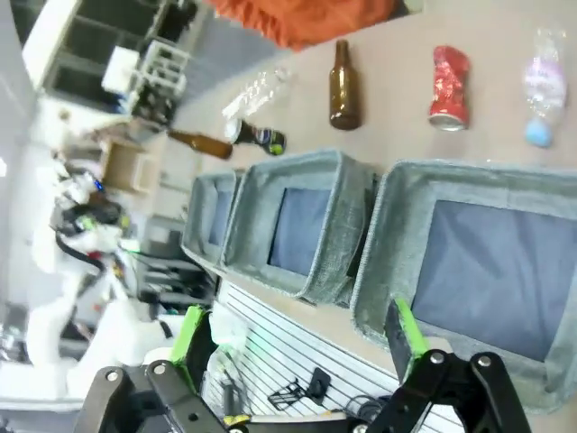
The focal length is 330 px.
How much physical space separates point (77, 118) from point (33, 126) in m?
0.75

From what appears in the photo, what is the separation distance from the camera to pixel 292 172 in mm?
631

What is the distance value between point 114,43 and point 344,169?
5554mm

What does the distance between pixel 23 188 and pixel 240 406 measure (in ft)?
16.20

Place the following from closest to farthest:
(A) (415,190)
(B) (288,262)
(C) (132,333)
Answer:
(A) (415,190), (B) (288,262), (C) (132,333)

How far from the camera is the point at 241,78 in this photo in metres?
0.98

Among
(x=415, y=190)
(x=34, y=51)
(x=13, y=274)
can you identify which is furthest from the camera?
(x=13, y=274)

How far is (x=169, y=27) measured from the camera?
454.7 cm

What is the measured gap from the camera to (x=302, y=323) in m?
0.57

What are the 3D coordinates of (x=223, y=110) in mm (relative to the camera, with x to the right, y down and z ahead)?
(-223, -380, 1041)

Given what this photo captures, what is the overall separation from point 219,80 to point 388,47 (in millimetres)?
3254

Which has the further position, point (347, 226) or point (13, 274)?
point (13, 274)

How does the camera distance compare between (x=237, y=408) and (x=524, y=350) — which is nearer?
(x=524, y=350)

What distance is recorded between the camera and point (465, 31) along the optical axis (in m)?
0.40

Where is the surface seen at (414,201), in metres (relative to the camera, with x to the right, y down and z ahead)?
(0.169, -0.030, 0.422)

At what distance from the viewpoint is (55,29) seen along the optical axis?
11.046ft

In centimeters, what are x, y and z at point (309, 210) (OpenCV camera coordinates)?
(3.8, -2.4, 61.0)

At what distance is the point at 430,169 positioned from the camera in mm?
359

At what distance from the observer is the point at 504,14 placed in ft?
1.12

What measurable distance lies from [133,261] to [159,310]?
17.50 inches

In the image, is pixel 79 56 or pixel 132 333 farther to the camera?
pixel 79 56

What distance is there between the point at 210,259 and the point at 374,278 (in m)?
0.50

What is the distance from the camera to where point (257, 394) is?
33.64 inches
